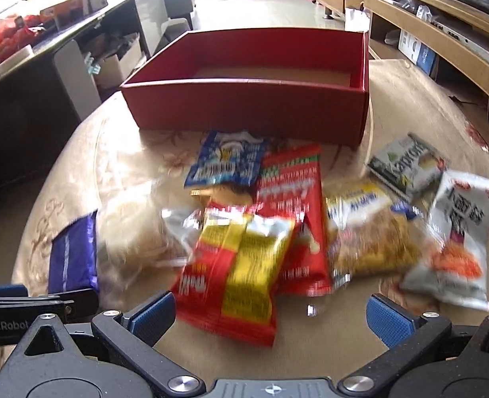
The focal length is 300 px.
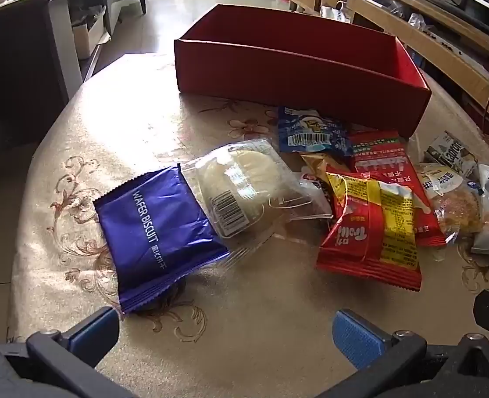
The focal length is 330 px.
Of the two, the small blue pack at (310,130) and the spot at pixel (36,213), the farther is the small blue pack at (310,130).
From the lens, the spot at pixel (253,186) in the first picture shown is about 0.26 meters away.
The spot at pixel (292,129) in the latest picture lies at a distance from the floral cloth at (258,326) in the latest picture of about 0.19 meters.
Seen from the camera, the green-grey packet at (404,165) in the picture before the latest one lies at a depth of 0.24 meters.
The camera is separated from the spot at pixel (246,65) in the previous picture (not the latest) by 0.43 meters.
